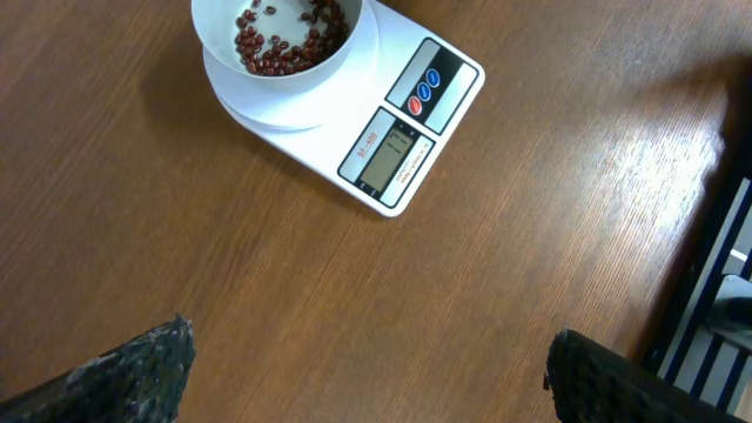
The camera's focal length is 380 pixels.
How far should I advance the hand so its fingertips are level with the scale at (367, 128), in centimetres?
24.0

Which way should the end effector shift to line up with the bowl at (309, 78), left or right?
left

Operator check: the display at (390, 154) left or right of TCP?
right

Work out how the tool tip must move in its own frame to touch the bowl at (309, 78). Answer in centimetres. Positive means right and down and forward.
-4.7, -3.9, 21.0

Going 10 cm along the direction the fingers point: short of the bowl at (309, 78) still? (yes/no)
Yes.

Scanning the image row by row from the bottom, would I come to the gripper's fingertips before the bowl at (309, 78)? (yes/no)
Yes.

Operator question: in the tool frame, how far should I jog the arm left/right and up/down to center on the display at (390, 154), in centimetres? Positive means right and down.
1.2, 2.3

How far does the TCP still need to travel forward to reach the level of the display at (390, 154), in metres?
0.231

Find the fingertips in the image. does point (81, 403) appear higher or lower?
Lower.

